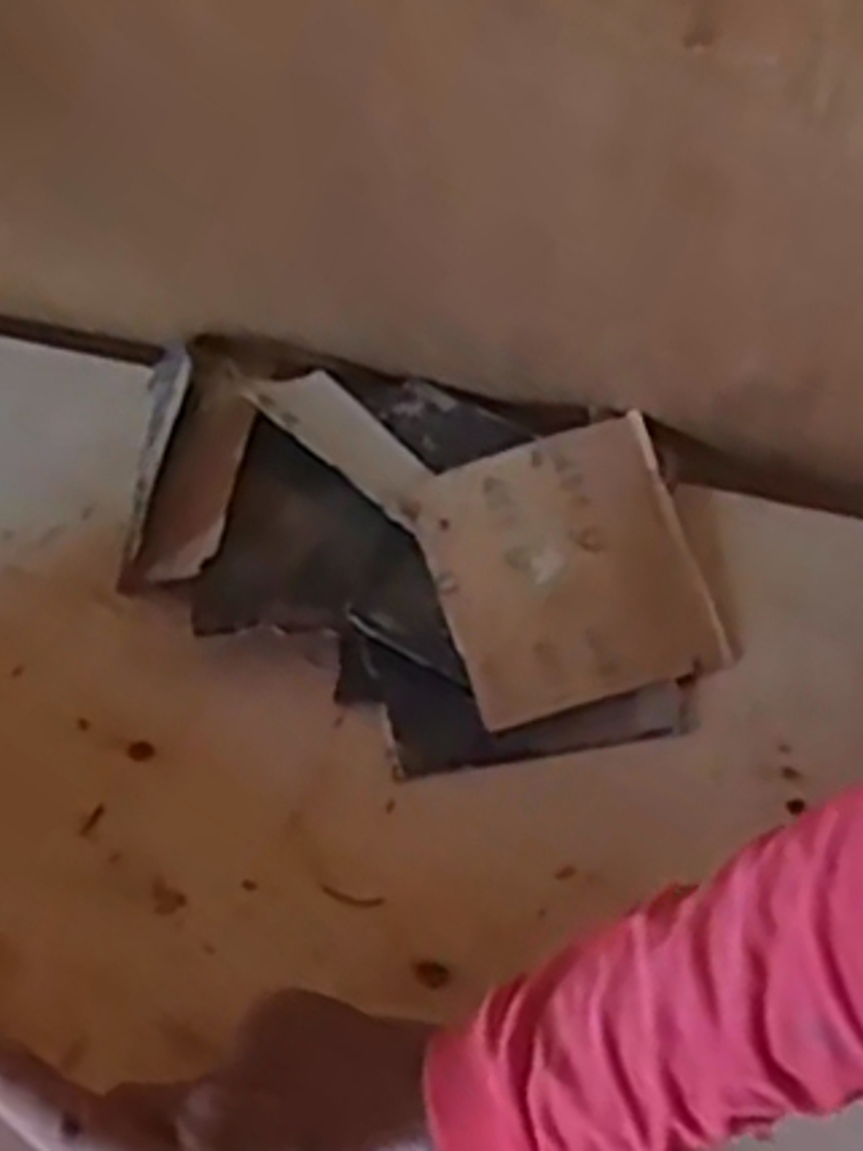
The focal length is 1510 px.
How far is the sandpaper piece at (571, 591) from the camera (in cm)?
59.1
